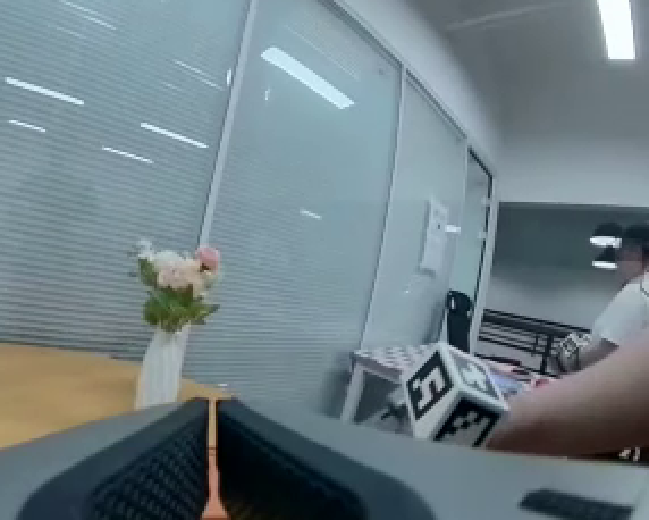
Prompt: From the camera's point of view, how much farther is the spot at pixel <298, 71> than the spot at pixel <7, 107>?
A: 0.3 meters
B: 0.8 meters
C: 0.2 meters
D: 0.5 meters
Response: B

Prompt: What is the depth value of the spot at pixel <277, 264>?
A: 1.4 meters
B: 6.4 meters
C: 2.9 meters
Response: A

Prompt: how far is it the spot at pixel <298, 71> to the spot at pixel <382, 346>
A: 1.0 meters
B: 1.6 meters
Response: B

